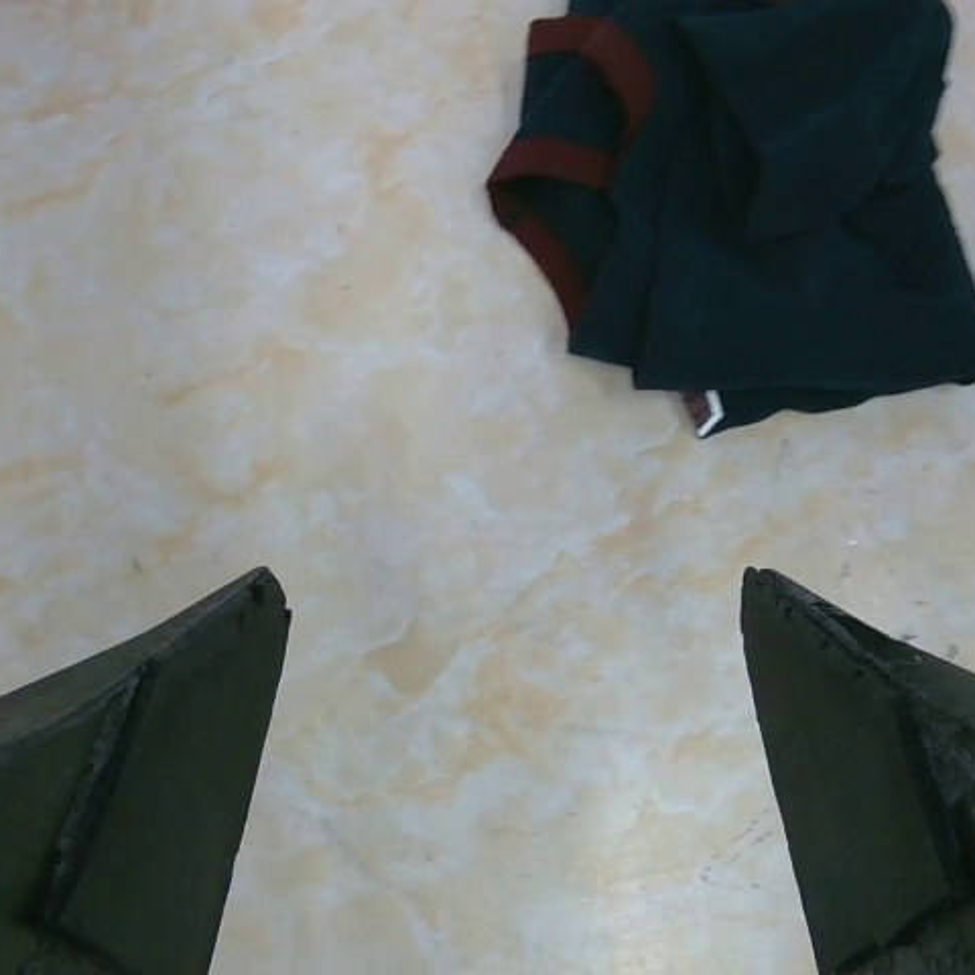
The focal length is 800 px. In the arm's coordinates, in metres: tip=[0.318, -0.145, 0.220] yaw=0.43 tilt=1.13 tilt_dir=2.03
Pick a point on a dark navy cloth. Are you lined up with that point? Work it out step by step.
Dark navy cloth: pixel (718, 187)
Going straight down, the gripper lands at: (556, 650)
Error right in the image ~ 0.072 m
Error up in the image ~ 0.186 m
Image right, in the arm's axes = (cos(yaw), sin(yaw)) = (cos(0.43), sin(0.43)) = (0.909, 0.417)
Image up, in the arm's axes = (-sin(yaw), cos(yaw)) = (-0.417, 0.909)
Move = error right * image right + error up * image up = 0.072 * (0.909, 0.417) + 0.186 * (-0.417, 0.909) = (-0.012, 0.199) m
New position = tip + move = (0.318, -0.145) + (-0.012, 0.199) = (0.306, 0.054) m
Distance to move = sqrt((-0.012)**2 + 0.199**2) = 0.199 m
Lined up (within 0.02 m)? 0.199 >= 0.02, so no
